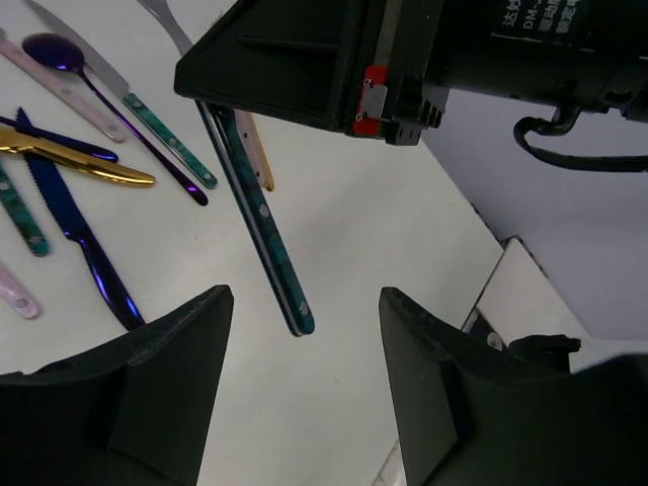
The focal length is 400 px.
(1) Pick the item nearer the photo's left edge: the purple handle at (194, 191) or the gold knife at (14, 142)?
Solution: the gold knife
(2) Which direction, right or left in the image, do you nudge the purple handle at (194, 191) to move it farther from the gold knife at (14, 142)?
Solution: right
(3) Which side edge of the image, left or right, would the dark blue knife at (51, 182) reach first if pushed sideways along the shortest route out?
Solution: left
